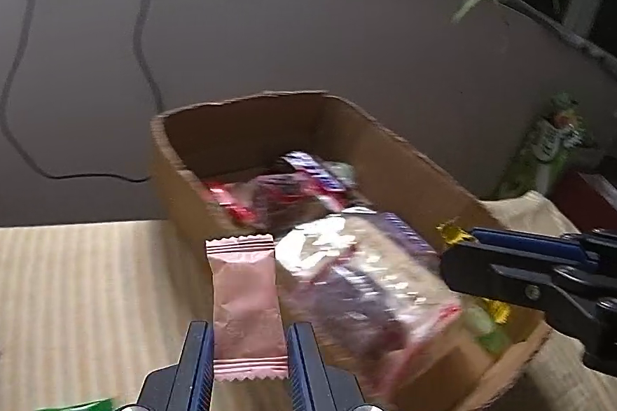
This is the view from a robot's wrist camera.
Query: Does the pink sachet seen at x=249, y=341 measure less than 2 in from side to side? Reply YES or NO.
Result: YES
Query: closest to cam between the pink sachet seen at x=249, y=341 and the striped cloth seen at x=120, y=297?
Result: pink sachet
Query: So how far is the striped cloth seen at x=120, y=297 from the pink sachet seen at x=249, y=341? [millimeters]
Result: 140
